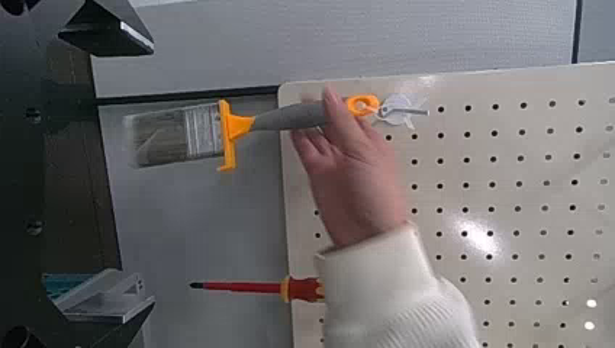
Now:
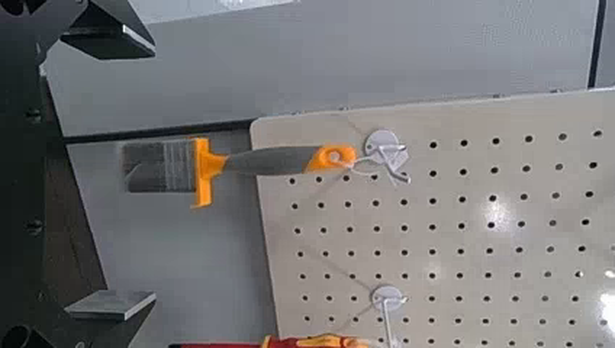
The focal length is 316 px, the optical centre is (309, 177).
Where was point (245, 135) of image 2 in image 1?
[271, 101]
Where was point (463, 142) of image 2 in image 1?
[467, 107]
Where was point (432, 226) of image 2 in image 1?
[440, 186]
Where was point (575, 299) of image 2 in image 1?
[568, 257]
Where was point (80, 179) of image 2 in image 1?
[107, 142]
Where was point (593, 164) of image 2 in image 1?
[579, 129]
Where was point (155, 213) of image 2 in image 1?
[177, 177]
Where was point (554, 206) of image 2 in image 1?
[547, 167]
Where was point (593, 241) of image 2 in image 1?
[582, 200]
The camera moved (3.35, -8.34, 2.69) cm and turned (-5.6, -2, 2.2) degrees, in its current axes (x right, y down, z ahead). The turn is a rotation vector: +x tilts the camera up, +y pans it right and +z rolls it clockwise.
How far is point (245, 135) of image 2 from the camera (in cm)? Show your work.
Same point in image 1: (271, 101)
Lens distortion: small
With the camera's turn undone = (271, 101) rotated by (5.6, 2, -2.2) degrees = (278, 69)
Disparity in y = 69 - 135 = -66 px
Pixels from centre = 69 - 177 = -108 px
Depth = (focal length * move down - pixels from centre * move ahead) / disparity = (316 * (-8.34) - (-108) * 2.69) / (-66) = (-2635.44 - (-290.52)) / (-66) = -2344.92 / (-66) = 35.5 cm
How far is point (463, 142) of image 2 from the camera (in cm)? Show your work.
Same point in image 1: (467, 107)
Lens distortion: small
With the camera's turn undone = (467, 107) rotated by (5.6, 2, -2.2) degrees = (482, 66)
Disparity in y = 66 - 142 = -76 px
Pixels from centre = 66 - 177 = -111 px
Depth = (focal length * move down - pixels from centre * move ahead) / disparity = (316 * (-8.34) - (-111) * 2.69) / (-76) = (-2635.44 - (-298.59)) / (-76) = -2336.85 / (-76) = 30.7 cm
